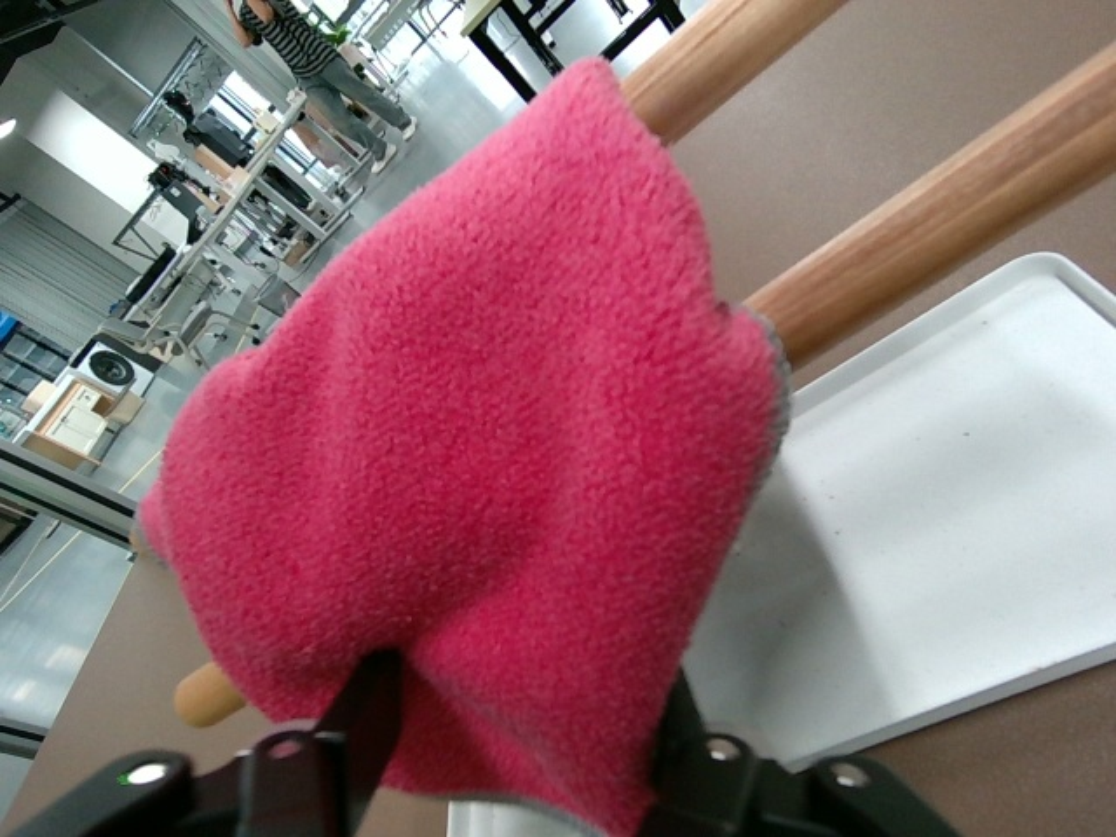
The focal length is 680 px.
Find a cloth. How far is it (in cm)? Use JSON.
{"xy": [517, 469], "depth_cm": 11.9}
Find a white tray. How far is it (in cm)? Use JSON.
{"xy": [919, 574], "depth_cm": 17.2}
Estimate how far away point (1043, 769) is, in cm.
13.6
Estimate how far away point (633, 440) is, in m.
0.10
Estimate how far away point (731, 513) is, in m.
0.10
